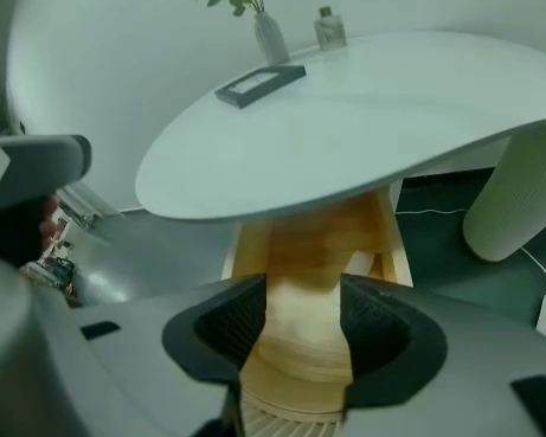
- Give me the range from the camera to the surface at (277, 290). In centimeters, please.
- 31 centimeters
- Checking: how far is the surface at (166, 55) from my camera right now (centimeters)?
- 47 centimeters
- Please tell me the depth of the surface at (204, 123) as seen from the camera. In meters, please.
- 0.23 meters
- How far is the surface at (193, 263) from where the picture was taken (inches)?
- 44 inches
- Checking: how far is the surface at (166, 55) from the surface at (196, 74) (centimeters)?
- 15 centimeters
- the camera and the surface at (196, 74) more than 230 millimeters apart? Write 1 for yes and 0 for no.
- 1
